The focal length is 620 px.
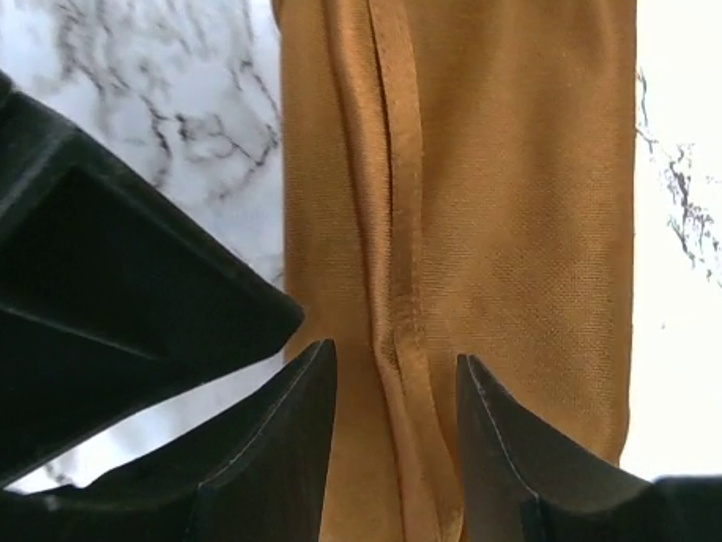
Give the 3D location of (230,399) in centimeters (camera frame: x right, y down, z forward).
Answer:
(-3.8, 3.8, 18.5)

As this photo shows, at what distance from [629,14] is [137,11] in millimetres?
125

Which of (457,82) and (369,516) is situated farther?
(369,516)

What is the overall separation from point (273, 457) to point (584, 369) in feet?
0.313

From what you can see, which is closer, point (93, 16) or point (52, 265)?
point (52, 265)

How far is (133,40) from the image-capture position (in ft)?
0.556

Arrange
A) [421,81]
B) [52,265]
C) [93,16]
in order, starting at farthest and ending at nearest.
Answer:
[93,16] → [421,81] → [52,265]

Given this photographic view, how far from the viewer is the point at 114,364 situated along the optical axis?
0.116m

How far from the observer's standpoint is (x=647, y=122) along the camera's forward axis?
159 millimetres

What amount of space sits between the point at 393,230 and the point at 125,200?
70mm

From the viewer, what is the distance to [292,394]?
111mm

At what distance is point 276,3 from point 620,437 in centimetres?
14.1

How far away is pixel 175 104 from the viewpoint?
171mm

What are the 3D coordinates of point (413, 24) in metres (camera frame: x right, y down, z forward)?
(0.012, -0.056, 0.142)

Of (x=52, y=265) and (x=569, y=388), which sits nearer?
(x=52, y=265)

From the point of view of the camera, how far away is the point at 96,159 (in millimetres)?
88

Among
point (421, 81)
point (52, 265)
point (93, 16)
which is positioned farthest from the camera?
point (93, 16)

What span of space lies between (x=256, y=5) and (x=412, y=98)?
54 mm

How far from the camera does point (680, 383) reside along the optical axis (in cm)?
17.1

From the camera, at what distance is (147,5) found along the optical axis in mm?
168

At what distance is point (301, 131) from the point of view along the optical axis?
15.6 cm

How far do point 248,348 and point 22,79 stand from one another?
10.1 cm

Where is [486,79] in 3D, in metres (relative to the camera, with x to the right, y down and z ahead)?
(0.030, -0.045, 0.145)
